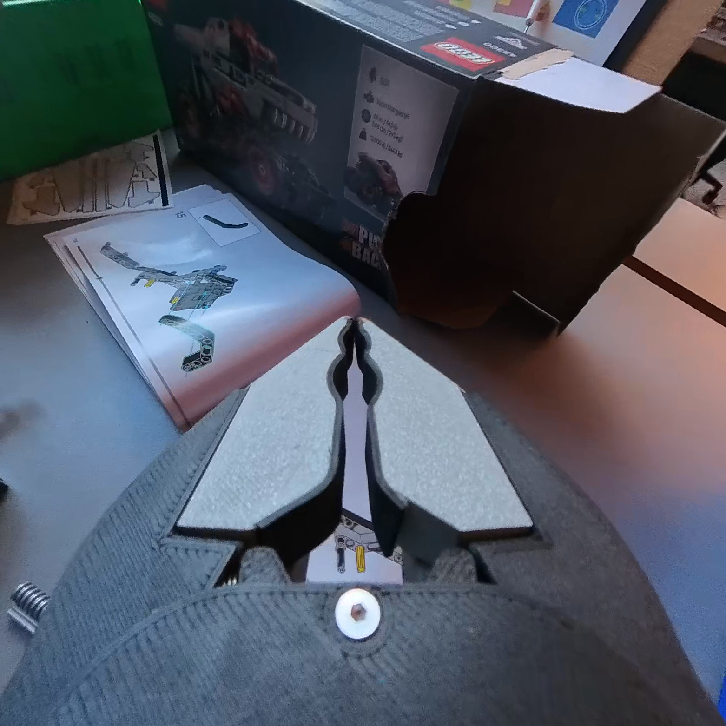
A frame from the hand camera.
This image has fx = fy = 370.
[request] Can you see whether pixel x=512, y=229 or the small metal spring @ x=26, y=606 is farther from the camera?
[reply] pixel x=512, y=229
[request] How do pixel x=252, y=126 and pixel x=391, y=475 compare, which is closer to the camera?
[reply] pixel x=391, y=475
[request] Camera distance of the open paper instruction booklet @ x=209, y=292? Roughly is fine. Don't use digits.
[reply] nine inches
